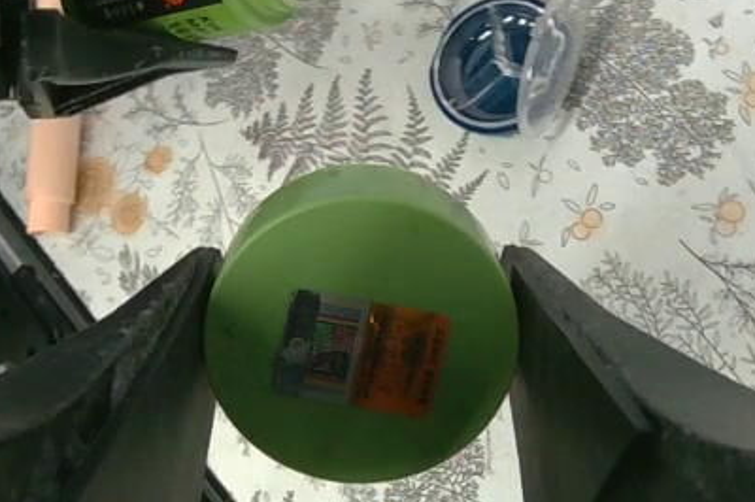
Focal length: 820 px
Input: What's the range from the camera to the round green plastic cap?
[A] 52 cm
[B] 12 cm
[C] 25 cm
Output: [B] 12 cm
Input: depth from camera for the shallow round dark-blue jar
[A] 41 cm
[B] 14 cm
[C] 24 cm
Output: [A] 41 cm
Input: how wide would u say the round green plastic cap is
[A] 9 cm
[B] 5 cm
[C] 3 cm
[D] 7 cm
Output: [B] 5 cm
